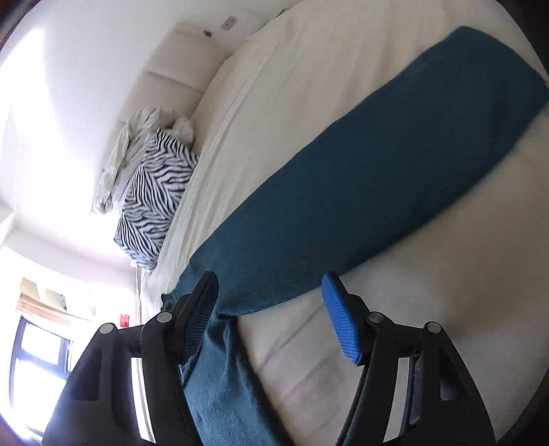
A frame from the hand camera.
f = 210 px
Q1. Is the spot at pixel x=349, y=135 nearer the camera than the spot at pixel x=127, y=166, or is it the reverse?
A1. the spot at pixel x=349, y=135

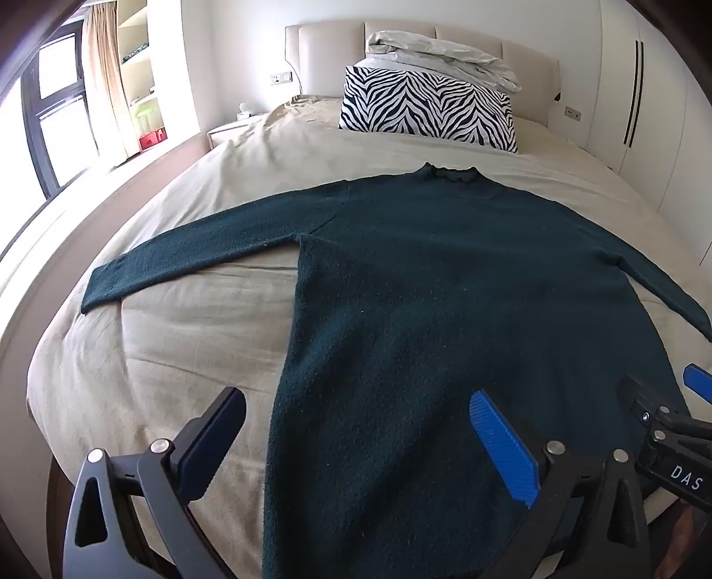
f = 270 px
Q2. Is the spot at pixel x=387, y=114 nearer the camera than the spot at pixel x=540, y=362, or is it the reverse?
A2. the spot at pixel x=540, y=362

